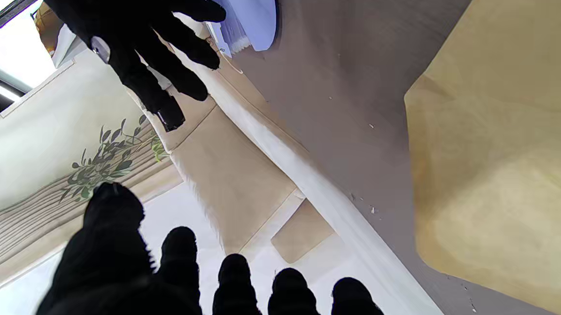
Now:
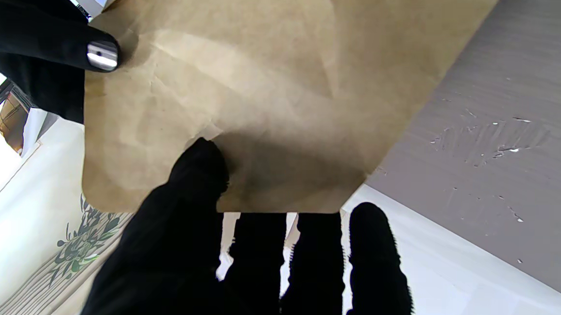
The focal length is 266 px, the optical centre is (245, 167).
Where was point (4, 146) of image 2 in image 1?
[38, 42]
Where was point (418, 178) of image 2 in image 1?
[405, 238]
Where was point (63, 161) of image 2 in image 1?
[92, 87]
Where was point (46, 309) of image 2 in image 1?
[53, 222]
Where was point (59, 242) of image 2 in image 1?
[74, 165]
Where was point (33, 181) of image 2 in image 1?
[61, 98]
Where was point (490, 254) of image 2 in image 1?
out of view
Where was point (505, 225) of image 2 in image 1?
[460, 306]
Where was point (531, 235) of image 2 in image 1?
out of view
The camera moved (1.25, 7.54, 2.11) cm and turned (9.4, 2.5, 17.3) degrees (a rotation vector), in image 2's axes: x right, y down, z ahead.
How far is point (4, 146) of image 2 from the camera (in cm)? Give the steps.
Match in image 1: (38, 42)
Lens distortion: small
With the camera's turn undone = (38, 42) rotated by (-9.4, -2.5, -17.3) degrees = (7, 154)
Shift in y = 154 - 146 = 8 px, too small to triangulate
Depth ≈ 286.3 cm
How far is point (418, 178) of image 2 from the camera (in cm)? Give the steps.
Match in image 1: (405, 238)
Lens distortion: small
With the camera's turn undone = (405, 238) rotated by (-9.4, -2.5, -17.3) degrees = (417, 233)
Shift in y = 233 - 178 = 55 px
Pixels from centre = 233 - 167 = 66 px
Depth = (focal length * move down - pixels from centre * move ahead) / shift = (266 * 7.54 - 66 * 2.11) / 55 = (2005.64 - 139.26) / 55 = 1866.38 / 55 = 33.9 cm
